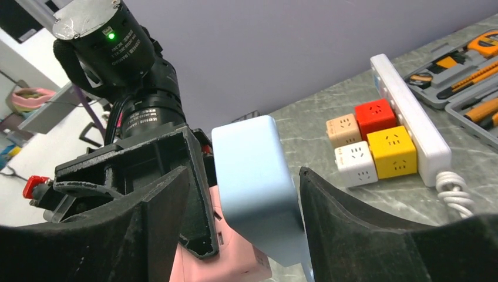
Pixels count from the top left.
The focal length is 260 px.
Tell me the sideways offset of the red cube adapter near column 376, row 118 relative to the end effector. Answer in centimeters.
Right: 22.4 centimeters.

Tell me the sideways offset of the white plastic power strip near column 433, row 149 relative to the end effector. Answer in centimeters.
Right: 25.0 centimeters.

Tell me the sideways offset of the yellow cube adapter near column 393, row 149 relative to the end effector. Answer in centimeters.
Right: 22.3 centimeters.

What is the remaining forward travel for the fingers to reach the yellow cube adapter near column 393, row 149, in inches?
Approximately 6.4 inches.

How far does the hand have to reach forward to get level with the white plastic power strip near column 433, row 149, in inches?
Approximately 5.2 inches.

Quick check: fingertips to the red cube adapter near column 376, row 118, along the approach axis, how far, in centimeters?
Approximately 24.0 centimeters.

